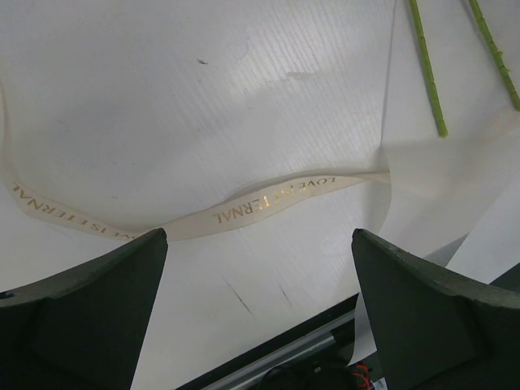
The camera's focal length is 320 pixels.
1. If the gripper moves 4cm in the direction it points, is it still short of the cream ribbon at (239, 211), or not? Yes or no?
Yes.
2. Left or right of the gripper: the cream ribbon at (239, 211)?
Left.
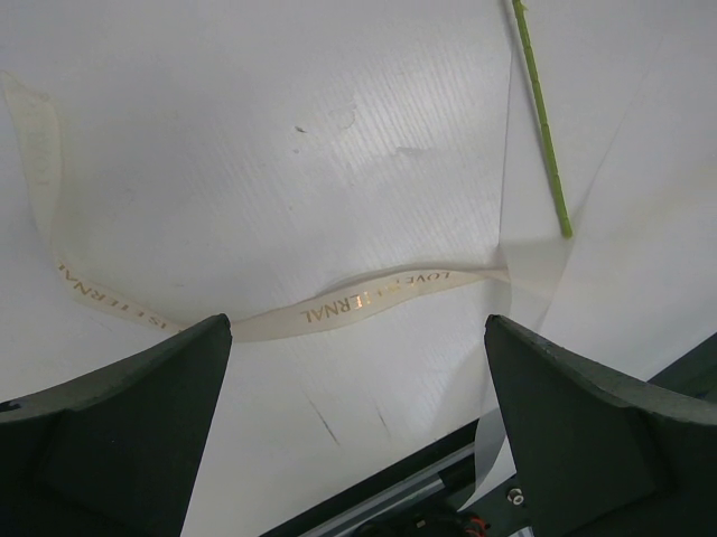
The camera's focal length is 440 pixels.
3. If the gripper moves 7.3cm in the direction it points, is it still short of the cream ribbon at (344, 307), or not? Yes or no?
Yes.
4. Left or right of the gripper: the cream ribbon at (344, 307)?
Left.
